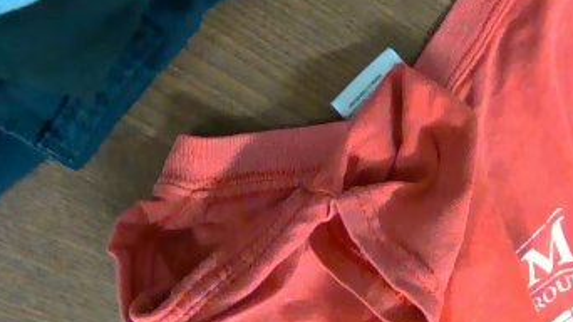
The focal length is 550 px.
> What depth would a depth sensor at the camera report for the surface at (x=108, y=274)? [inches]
The surface at (x=108, y=274) sits about 8.1 inches away.
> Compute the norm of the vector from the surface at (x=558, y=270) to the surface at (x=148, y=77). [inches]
Best guess: 7.8 inches.
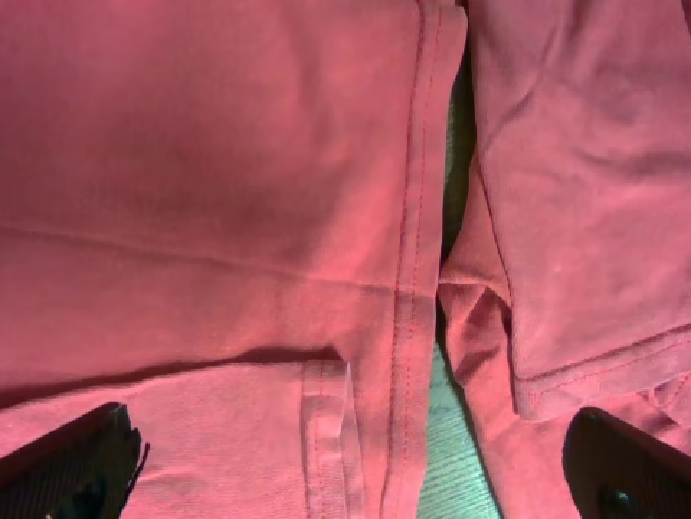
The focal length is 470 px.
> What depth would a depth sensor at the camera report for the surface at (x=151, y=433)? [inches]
The surface at (x=151, y=433) sits about 6.5 inches away.
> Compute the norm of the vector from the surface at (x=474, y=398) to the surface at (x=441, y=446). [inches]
Best guess: 0.9 inches.
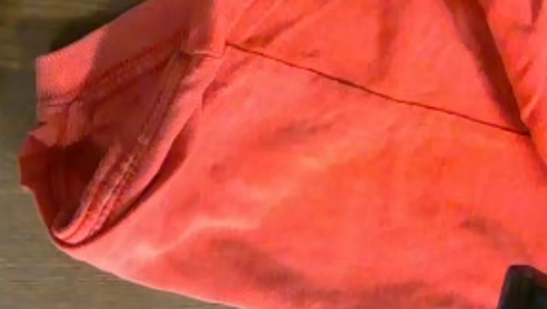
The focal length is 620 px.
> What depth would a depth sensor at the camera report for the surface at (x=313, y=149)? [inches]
The surface at (x=313, y=149) sits about 9.4 inches away.
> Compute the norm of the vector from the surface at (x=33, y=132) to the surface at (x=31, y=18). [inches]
Best guess: 1.6 inches.
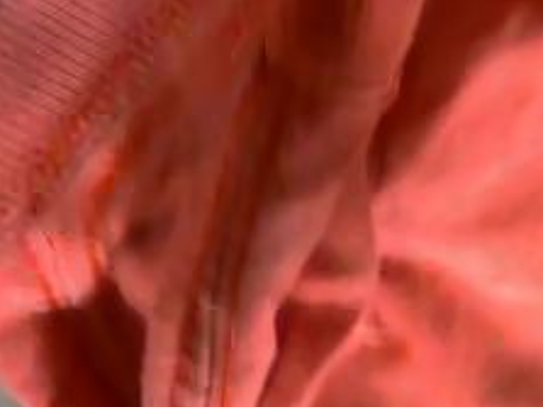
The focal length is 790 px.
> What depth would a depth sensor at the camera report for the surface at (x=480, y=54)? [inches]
The surface at (x=480, y=54) sits about 3.6 inches away.
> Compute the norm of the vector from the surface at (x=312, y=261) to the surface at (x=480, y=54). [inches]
Best guess: 1.3 inches.
